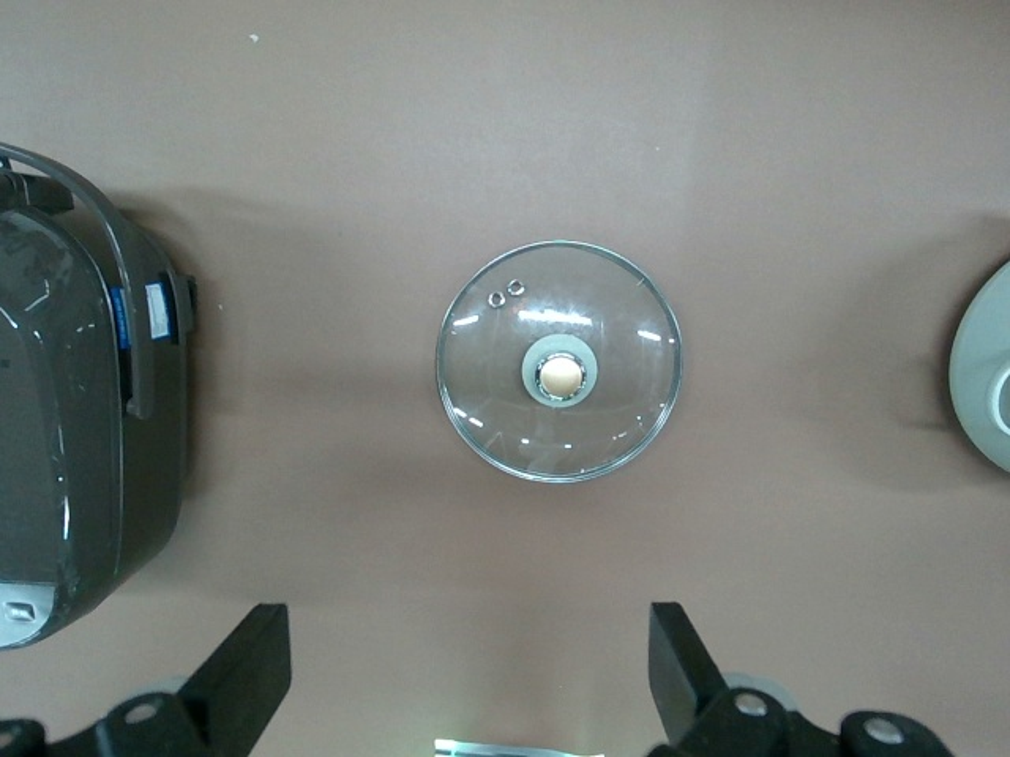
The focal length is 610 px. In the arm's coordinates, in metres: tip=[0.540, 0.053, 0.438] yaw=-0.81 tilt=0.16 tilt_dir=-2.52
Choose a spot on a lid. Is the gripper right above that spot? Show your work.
Lid: pixel (559, 339)
Where the gripper would land: (508, 339)
Gap right in the image ≈ 0.047 m
Gap up in the image ≈ 0.002 m
Image right, in the arm's axes = (cos(yaw), sin(yaw)) = (cos(-0.81), sin(-0.81)) = (0.689, -0.724)
Image up, in the arm's axes = (-sin(yaw), cos(yaw)) = (0.724, 0.689)
Move = gap right × image right + gap up × image up = 0.047 × (0.689, -0.724) + 0.002 × (0.724, 0.689) = (0.034, -0.033) m
New position = tip + move = (0.540, 0.053) + (0.034, -0.033) = (0.574, 0.020) m
Length of the move = √(0.034² + (-0.033)²) = 0.047 m
Lined up (within 0.02 m)? 0.047 ≥ 0.02, so no
